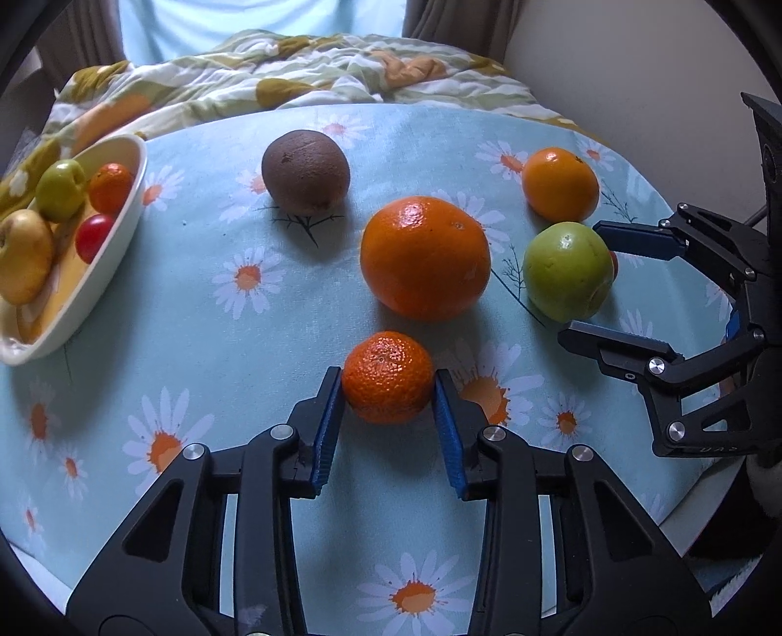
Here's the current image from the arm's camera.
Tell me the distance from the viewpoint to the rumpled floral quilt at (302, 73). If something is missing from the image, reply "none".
0.620 m
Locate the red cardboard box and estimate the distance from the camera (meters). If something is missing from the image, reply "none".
none
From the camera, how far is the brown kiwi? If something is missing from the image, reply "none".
0.141 m
